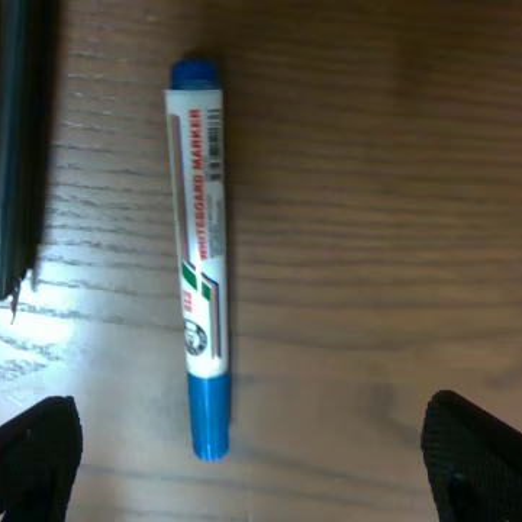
**Question:** Looking through the gripper camera, what's the vertical distance between the gripper's aim line and the blue-capped marker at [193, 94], in m? Use a full sentence.
**Answer:** In the gripper's own frame, the blue-capped marker's up/down displacement from the approach line is 0.059 metres up.

**Question:** For alignment with the blue-capped marker, is a rightward move of the end effector required? True or false?
**Answer:** False.

**Question:** Depth to the blue-capped marker, please. Answer in m. Use a full sentence.
**Answer:** The depth of the blue-capped marker is 0.127 metres.

